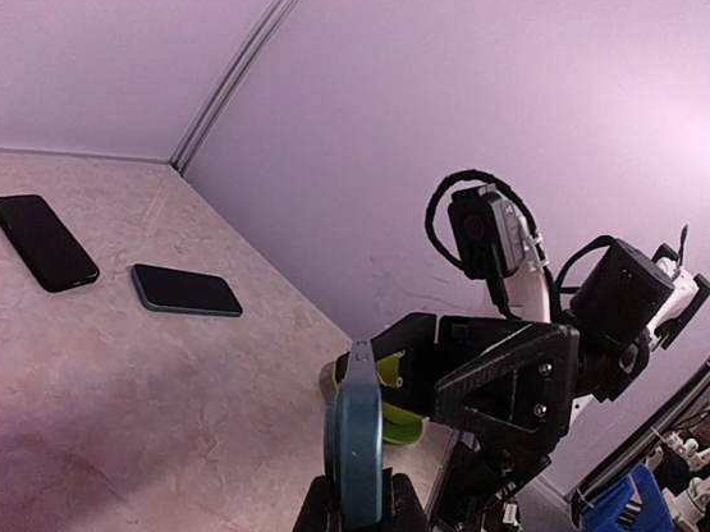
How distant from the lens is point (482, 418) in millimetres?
191

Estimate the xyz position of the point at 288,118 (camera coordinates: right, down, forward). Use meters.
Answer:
(-0.124, -0.276, 0.809)

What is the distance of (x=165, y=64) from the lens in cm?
67.7

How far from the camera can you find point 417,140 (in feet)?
2.404

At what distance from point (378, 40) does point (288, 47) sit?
17.9 centimetres

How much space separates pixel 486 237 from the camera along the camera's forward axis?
247 mm

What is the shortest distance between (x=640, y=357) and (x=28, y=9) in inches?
29.08

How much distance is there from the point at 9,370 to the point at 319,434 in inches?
12.85

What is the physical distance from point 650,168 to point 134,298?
0.755 metres

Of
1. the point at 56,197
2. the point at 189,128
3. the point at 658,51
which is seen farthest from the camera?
the point at 189,128

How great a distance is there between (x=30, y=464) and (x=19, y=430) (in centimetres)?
2.9

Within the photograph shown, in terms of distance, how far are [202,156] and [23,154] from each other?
413 mm

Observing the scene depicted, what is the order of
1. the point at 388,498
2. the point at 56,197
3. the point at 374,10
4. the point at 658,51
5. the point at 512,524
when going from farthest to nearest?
the point at 374,10
the point at 658,51
the point at 512,524
the point at 56,197
the point at 388,498

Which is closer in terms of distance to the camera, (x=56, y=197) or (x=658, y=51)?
(x=56, y=197)

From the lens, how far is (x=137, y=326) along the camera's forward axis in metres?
0.429

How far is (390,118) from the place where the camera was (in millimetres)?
743

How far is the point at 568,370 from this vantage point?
0.203 m

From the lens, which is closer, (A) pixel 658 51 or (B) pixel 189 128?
(A) pixel 658 51

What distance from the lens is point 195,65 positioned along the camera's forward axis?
29.01 inches

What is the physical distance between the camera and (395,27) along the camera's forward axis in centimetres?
72.0

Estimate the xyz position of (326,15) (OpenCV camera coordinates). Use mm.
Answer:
(-52, -469, 760)

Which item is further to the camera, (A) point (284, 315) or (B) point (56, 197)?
(A) point (284, 315)

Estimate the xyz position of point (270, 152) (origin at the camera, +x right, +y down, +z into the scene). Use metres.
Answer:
(-0.160, -0.214, 0.829)
